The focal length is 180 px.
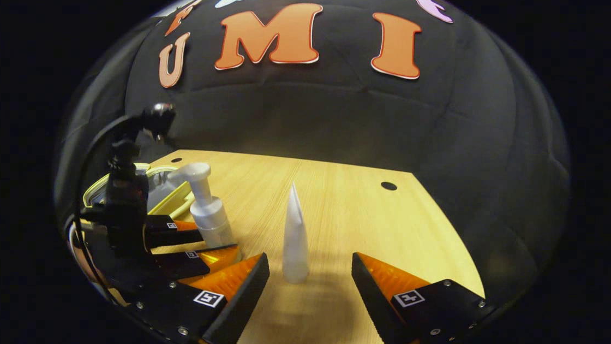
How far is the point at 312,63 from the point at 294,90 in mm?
114

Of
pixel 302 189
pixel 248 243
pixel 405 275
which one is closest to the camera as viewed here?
pixel 405 275

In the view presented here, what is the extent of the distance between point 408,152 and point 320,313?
22.89 inches

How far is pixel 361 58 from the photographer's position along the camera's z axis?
15.23 inches

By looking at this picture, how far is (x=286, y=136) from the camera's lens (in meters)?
0.582

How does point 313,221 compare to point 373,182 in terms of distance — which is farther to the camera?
point 373,182

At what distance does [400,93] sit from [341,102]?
0.190 m

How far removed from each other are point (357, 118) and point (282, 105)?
0.776 ft

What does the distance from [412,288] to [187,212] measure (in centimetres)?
40.1

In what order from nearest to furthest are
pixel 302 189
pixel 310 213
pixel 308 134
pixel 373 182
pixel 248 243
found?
pixel 248 243, pixel 310 213, pixel 302 189, pixel 373 182, pixel 308 134

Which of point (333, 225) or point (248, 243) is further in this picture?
point (333, 225)

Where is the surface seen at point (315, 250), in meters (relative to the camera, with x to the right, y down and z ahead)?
(0.017, 0.150, 0.271)

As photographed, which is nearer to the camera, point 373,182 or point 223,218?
point 223,218

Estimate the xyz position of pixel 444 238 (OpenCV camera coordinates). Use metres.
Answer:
(0.316, 0.165, 0.277)

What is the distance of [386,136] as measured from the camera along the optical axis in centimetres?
51.9

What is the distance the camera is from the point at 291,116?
53.5cm

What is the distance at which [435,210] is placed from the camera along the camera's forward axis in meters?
0.373

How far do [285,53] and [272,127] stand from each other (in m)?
0.284

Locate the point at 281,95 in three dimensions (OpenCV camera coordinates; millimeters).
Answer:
(-75, -268, 496)

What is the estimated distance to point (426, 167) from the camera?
1.784 feet

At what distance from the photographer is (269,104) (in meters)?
0.516

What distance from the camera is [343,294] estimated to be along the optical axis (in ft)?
0.617

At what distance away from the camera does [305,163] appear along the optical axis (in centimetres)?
60.1
